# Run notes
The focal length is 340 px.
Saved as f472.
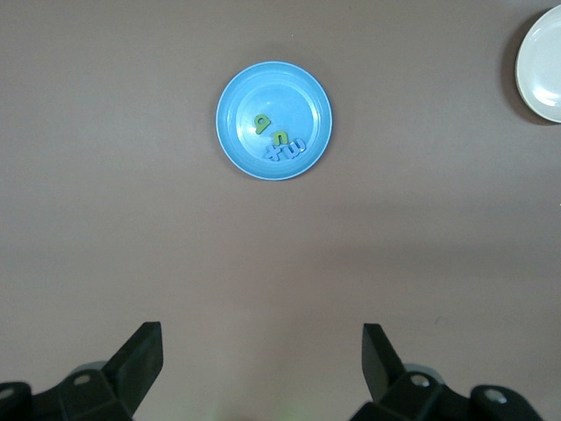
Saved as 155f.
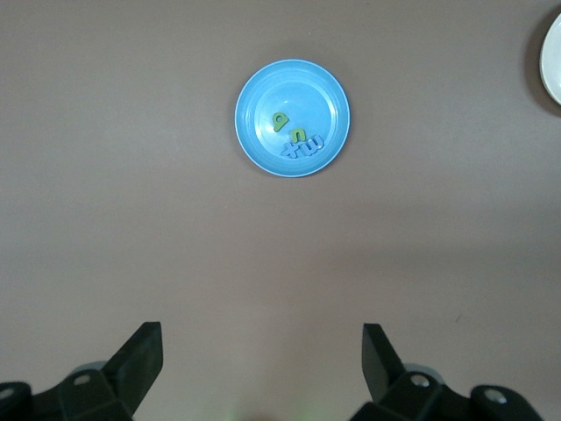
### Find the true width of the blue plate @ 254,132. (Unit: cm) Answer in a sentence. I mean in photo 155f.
The real-world width of the blue plate @ 254,132 is close to 20.0 centimetres.

